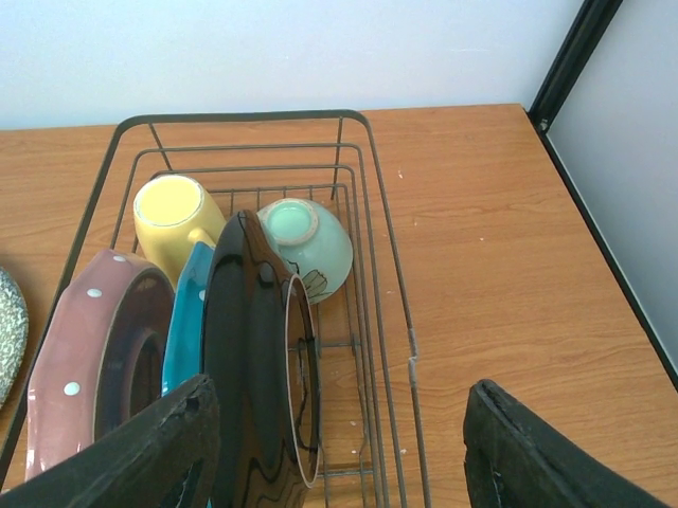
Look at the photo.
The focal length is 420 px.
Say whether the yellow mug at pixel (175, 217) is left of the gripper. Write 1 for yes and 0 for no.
1
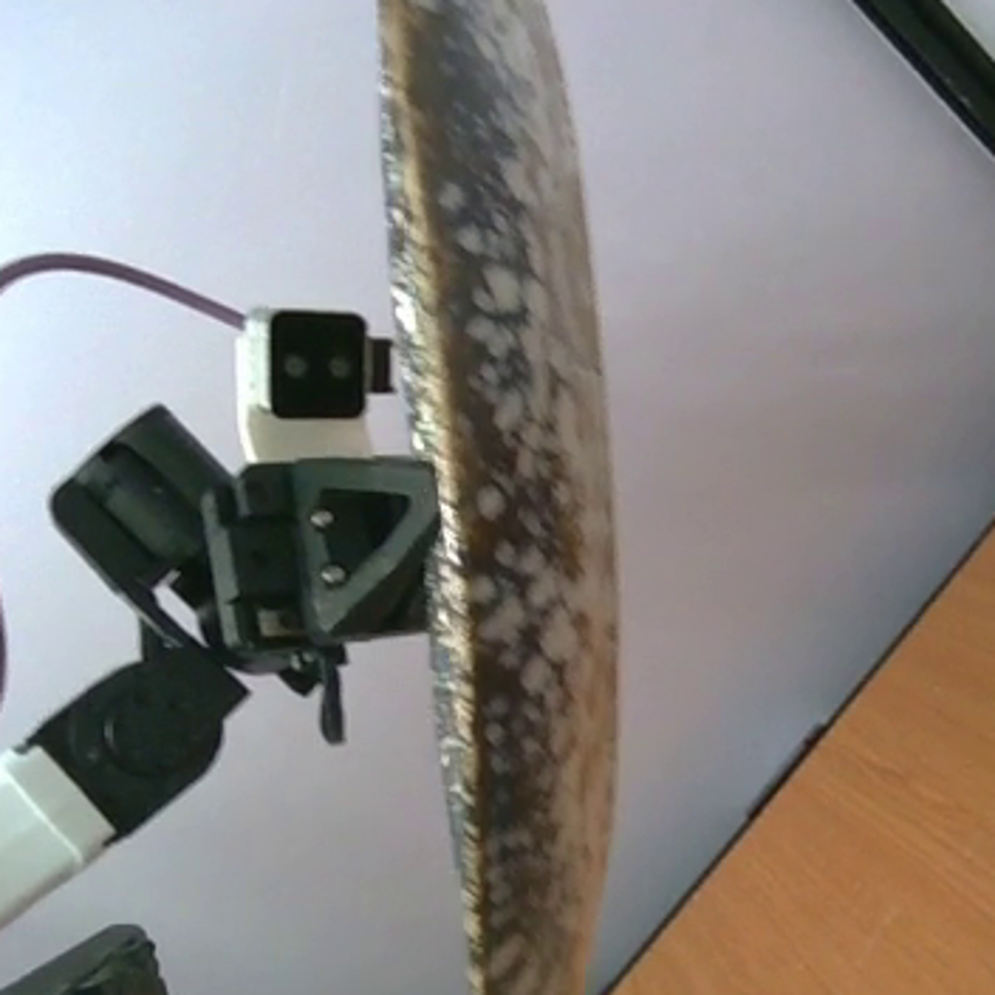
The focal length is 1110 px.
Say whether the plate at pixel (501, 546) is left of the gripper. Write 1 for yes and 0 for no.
1
